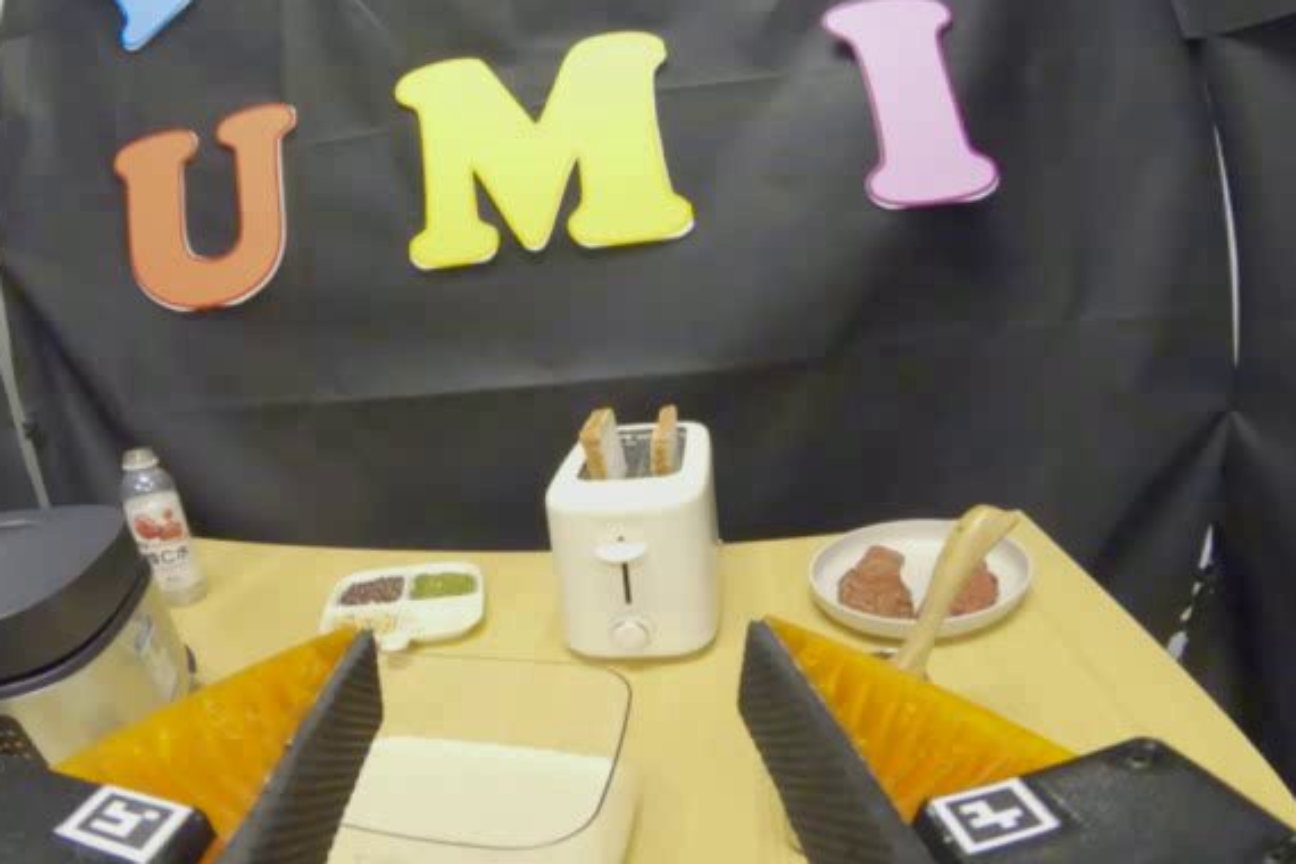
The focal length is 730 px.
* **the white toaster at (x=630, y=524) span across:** 129 mm.
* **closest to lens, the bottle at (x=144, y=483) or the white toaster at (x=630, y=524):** The white toaster.
